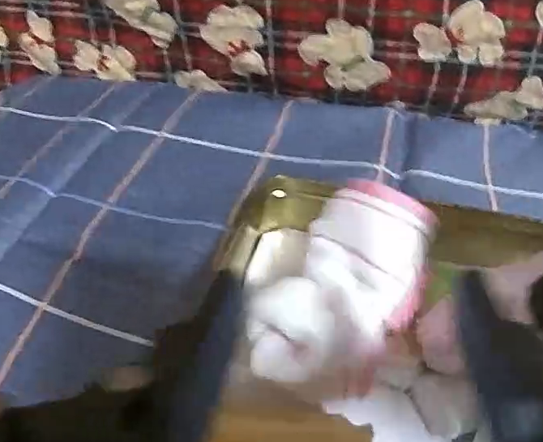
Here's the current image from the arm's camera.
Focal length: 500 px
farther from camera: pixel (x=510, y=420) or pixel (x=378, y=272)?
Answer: It would be pixel (x=378, y=272).
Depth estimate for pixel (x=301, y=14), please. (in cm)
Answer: Roughly 37.4 cm from the viewpoint.
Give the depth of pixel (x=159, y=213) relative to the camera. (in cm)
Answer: I'd estimate 32.9 cm.
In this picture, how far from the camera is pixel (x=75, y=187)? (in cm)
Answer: Pixel (x=75, y=187) sits about 34.7 cm away.
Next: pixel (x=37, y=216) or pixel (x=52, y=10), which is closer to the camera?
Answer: Pixel (x=37, y=216), I think.
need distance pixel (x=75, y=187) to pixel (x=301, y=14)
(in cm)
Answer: They're about 22.3 cm apart.
